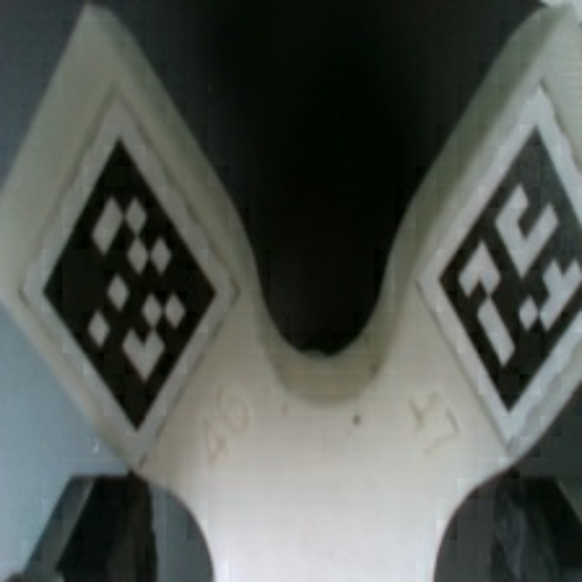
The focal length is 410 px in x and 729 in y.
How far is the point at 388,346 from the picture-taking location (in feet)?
0.23

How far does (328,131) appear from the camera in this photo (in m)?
0.10

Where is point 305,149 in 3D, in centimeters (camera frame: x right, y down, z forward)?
(0.3, -1.9, 10.0)

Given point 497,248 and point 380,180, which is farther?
point 380,180

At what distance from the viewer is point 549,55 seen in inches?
2.52

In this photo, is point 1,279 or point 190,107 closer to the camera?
point 1,279

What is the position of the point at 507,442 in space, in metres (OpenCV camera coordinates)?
(0.038, 0.016, 0.074)

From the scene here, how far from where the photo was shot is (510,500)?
3.03 inches

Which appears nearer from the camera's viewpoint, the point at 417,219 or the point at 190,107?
the point at 417,219

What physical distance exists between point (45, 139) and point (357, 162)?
0.07 m

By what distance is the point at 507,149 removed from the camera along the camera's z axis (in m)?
0.07

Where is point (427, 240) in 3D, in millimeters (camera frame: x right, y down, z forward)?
(22, -4, 69)

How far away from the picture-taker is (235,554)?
0.249 ft

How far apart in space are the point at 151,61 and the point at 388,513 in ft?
0.25

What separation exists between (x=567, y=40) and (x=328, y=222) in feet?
0.17

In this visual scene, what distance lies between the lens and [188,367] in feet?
0.23

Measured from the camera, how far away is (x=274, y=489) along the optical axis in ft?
0.24

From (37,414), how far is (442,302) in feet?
0.34

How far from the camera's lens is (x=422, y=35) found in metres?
0.10

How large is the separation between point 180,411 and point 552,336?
0.07 metres
